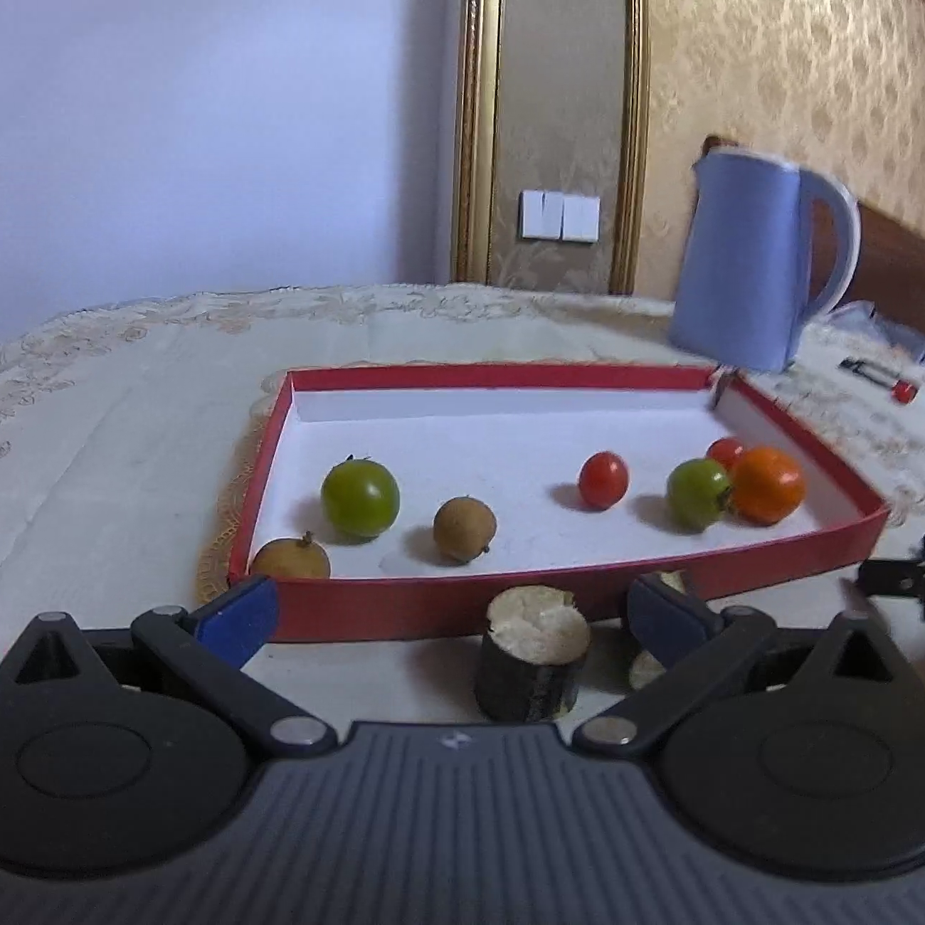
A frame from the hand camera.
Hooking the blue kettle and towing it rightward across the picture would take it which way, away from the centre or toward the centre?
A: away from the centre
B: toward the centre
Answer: A
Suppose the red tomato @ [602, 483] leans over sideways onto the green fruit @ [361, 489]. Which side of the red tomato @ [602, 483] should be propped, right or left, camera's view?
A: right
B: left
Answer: B
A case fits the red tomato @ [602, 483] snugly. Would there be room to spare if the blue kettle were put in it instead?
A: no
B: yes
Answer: A
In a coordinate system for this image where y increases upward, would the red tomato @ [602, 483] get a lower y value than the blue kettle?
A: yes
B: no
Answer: A
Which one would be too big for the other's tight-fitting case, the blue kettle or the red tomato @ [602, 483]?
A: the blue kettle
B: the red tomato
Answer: A
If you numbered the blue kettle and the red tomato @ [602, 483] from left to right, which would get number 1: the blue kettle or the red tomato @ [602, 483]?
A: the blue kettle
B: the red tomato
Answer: B
